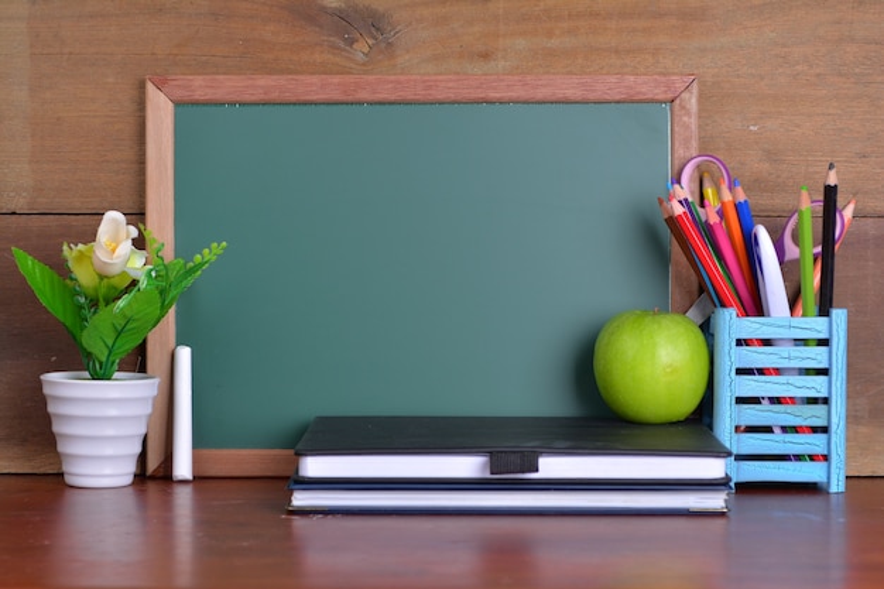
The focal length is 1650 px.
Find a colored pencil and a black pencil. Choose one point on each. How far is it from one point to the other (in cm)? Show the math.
Colored pencil: at (711, 266), depth: about 93.0 cm
Black pencil: at (828, 243), depth: about 92.2 cm
Difference across the image: about 6.5 cm
Depth difference = 93.0 - 92.2 = 0.8 cm
Straight-line distance = sqrt(difference across the image^2 + depth difference^2) = sqrt(6.5^2 + 0.8^2) = 6.5 cm
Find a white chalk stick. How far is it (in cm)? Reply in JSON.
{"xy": [182, 415], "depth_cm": 94.6}
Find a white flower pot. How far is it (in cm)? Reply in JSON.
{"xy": [99, 424], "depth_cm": 91.1}
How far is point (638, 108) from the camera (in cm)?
97.0
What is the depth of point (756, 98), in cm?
97.7
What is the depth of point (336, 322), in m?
0.97
